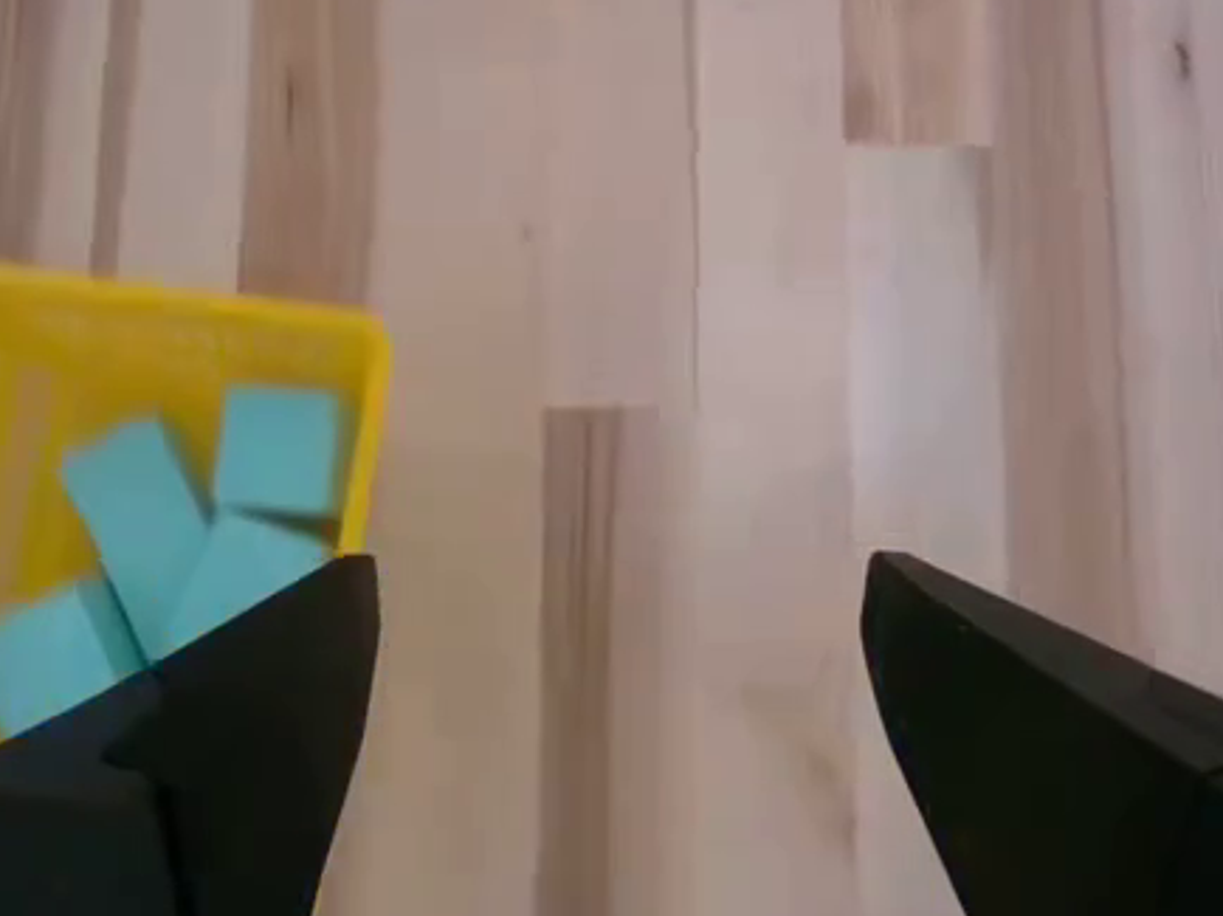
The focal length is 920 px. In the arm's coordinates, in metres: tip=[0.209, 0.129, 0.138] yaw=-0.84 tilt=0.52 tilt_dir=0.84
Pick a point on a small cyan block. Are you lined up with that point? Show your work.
Small cyan block: at (57, 649)
Spot straight below the gripper: (608, 589)
Offset right in the picture ≈ -0.138 m
Offset up in the picture ≈ -0.016 m
Picture right, in the arm's axes = (cos(yaw), sin(yaw)) = (cos(-0.84), sin(-0.84)) = (0.667, -0.745)
Picture up, in the arm's axes = (-sin(yaw), cos(yaw)) = (0.745, 0.667)
Move = offset right × picture right + offset up × picture up = -0.138 × (0.667, -0.745) + (-0.016) × (0.745, 0.667) = (-0.104, 0.092) m
Target = tip + move = (0.209, 0.129) + (-0.104, 0.092) = (0.105, 0.221) m
Distance to move = √((-0.104)² + 0.092²) = 0.139 m
Lined up (within 0.02 m)? 0.139 ≥ 0.02, so no
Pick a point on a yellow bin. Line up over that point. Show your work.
Yellow bin: at (46, 353)
Spot straight below the gripper: (608, 589)
Offset right in the picture ≈ -0.151 m
Offset up in the picture ≈ 0.062 m
Picture right, in the arm's axes = (cos(yaw), sin(yaw)) = (cos(-0.84), sin(-0.84)) = (0.667, -0.745)
Picture up, in the arm's axes = (-sin(yaw), cos(yaw)) = (0.745, 0.667)
Move = offset right × picture right + offset up × picture up = -0.151 × (0.667, -0.745) + 0.062 × (0.745, 0.667) = (-0.055, 0.154) m
Target = tip + move = (0.209, 0.129) + (-0.055, 0.154) = (0.154, 0.283) m
Distance to move = √((-0.055)² + 0.154²) = 0.164 m
Already lined up (within 0.02 m)? 0.164 ≥ 0.02, so no
